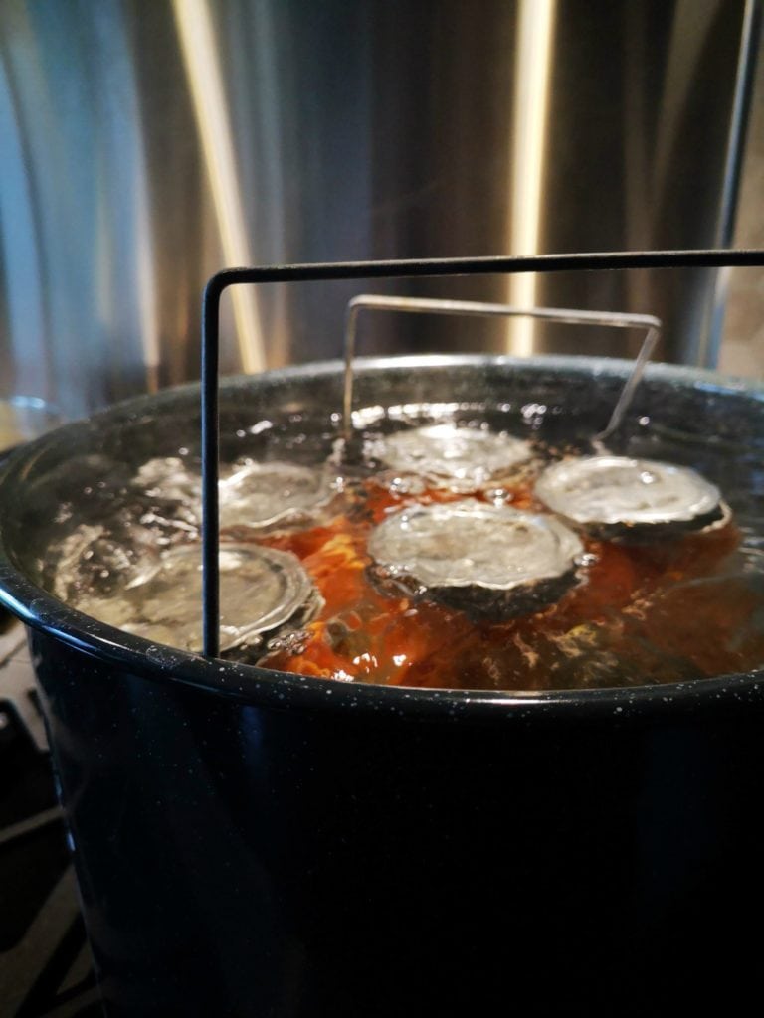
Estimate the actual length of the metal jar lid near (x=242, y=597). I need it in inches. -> ~3.1 inches
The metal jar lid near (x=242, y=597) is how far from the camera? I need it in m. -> ~0.377 meters
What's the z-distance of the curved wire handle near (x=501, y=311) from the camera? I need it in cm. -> ~47.0 centimeters
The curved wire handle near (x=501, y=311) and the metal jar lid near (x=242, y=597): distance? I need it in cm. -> ~17.3 centimeters
